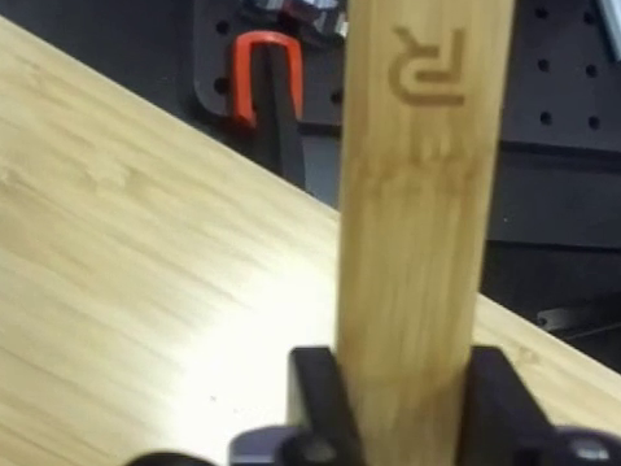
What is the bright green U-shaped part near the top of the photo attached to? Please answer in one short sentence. The U-shaped part is orange-red rather than green, and it appears to be attached to a black piece.
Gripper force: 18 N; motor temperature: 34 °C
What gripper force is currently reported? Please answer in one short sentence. The reported gripper force is 18 N.
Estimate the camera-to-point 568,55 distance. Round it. 46 cm
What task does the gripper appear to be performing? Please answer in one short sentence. The gripper appears to be holding or moving a flat wooden item that bears a dark marking.
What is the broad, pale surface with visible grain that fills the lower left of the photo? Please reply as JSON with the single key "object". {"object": "wooden tabletop"}
